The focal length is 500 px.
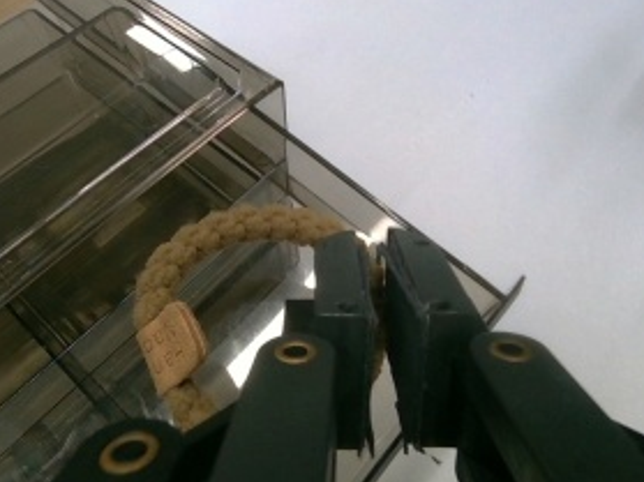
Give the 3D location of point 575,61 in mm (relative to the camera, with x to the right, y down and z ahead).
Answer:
(141, -100, 277)

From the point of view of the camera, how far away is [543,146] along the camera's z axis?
0.248 m

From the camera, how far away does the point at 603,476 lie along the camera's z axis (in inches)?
1.93

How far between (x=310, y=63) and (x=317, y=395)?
241mm

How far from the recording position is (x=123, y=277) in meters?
0.205

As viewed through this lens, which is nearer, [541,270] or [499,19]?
[541,270]

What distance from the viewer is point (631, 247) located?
0.221m

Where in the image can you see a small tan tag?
[174, 349]

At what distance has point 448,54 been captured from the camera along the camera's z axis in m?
0.278

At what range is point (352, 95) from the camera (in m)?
0.262

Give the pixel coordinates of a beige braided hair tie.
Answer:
(211, 238)

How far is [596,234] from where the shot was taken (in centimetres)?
22.4

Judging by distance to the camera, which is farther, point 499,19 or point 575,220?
point 499,19

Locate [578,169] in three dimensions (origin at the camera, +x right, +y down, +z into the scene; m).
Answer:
(0.123, -0.034, 0.241)

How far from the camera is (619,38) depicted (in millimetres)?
287

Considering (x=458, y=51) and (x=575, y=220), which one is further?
(x=458, y=51)

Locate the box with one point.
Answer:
(3,199)

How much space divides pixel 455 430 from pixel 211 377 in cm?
13.1

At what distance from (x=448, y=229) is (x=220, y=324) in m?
0.107

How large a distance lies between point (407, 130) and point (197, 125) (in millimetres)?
152
